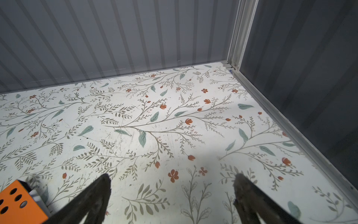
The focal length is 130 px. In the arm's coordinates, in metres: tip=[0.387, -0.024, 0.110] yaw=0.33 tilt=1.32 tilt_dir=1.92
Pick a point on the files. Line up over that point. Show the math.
Files: at (39, 199)
Going straight down, the gripper lands at: (177, 214)
Offset right in the image ≈ -0.199 m
Offset up in the image ≈ 0.020 m
Image right, in the arm's axes = (cos(yaw), sin(yaw)) = (cos(0.33), sin(0.33)) = (0.946, 0.324)
Image up, in the arm's axes = (-sin(yaw), cos(yaw)) = (-0.324, 0.946)
Move = offset right × image right + offset up × image up = -0.199 × (0.946, 0.324) + 0.020 × (-0.324, 0.946) = (-0.195, -0.046) m
Target = tip + move = (0.387, -0.024) + (-0.195, -0.046) = (0.192, -0.070) m
Distance to move = √((-0.195)² + (-0.046)²) = 0.200 m
Lined up before the move (within 0.02 m)? 0.200 ≥ 0.02, so no
